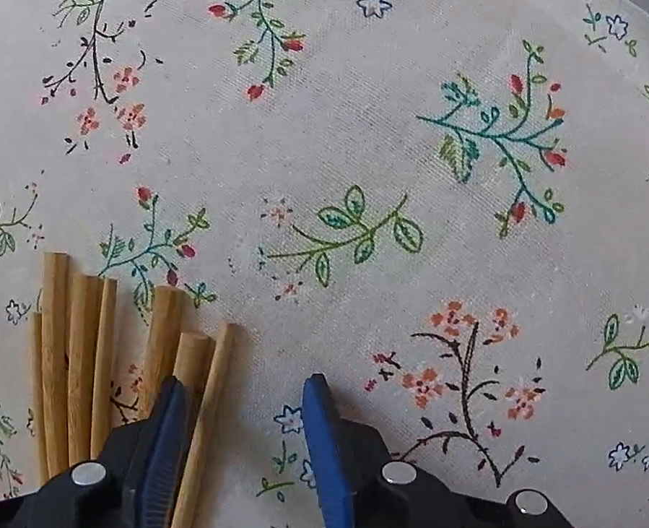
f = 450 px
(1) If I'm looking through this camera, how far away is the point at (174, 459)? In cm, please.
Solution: 9.1 cm
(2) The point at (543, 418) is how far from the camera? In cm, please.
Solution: 11.3 cm
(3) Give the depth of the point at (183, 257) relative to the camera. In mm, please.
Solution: 130 mm
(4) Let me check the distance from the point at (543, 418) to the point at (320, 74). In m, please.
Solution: 0.118 m
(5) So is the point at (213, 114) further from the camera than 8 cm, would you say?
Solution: Yes
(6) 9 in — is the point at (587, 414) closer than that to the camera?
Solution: Yes
